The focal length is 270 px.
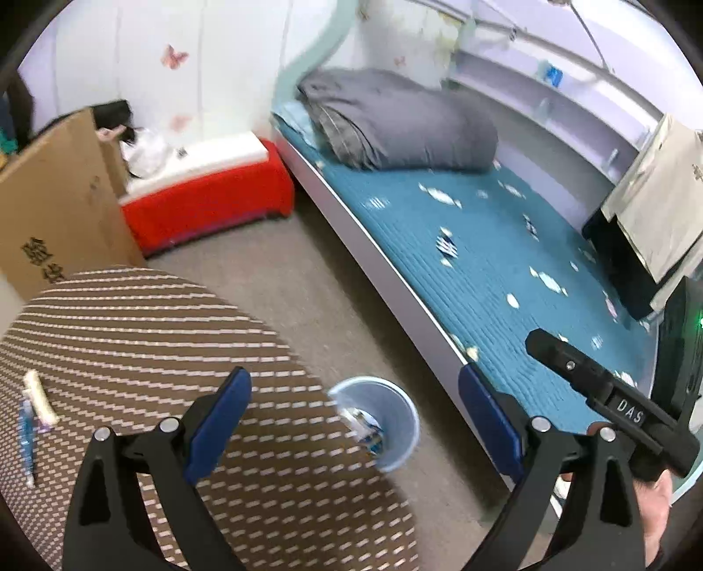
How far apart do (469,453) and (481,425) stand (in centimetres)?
94.0

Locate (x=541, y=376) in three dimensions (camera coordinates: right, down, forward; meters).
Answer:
(0.452, 0.201, 0.514)

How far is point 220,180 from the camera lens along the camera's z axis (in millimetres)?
943

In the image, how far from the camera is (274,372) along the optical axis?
184 millimetres

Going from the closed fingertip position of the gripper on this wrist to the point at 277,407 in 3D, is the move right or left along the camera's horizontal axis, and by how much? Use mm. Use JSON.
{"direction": "left", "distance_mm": 53}

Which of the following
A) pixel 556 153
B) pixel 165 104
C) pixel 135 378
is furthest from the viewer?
pixel 556 153

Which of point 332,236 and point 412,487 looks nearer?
point 412,487

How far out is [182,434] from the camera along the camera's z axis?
0.199 ft

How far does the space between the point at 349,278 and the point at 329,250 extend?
0.18 metres

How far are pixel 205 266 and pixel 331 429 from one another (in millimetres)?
1120

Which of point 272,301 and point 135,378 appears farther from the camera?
point 272,301

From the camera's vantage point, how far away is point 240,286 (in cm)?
103.9

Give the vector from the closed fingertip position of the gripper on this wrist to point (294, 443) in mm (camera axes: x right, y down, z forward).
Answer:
(-39, 65, 26)

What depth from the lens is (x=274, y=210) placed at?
1220mm

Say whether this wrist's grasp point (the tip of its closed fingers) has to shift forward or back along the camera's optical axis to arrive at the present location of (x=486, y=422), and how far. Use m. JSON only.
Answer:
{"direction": "back", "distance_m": 0.053}

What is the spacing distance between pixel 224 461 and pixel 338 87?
4.097 ft

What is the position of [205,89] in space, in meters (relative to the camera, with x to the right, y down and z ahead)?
(-0.679, -0.935, 0.831)

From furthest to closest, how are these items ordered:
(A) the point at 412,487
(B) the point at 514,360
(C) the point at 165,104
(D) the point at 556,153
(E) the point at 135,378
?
1. (D) the point at 556,153
2. (C) the point at 165,104
3. (A) the point at 412,487
4. (B) the point at 514,360
5. (E) the point at 135,378

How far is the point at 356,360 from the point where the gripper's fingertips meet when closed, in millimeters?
832

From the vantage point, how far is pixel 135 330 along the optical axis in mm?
177

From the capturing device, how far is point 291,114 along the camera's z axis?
104.8 centimetres

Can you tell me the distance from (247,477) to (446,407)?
2.907 ft

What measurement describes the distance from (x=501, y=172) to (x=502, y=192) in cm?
28.4

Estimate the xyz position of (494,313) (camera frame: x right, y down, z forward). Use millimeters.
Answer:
(356, 52, 613)

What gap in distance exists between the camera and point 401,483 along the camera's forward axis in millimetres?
699

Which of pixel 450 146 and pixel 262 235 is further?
pixel 262 235

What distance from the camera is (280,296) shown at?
1.04m
